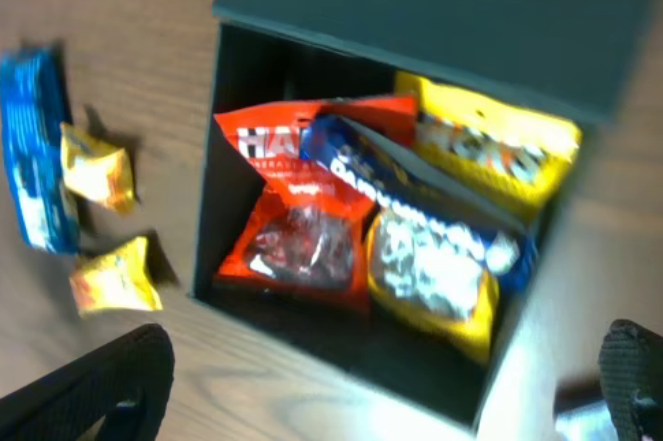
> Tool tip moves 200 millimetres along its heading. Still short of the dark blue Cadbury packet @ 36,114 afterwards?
Yes
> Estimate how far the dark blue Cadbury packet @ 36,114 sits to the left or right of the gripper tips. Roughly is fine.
Left: 285 millimetres
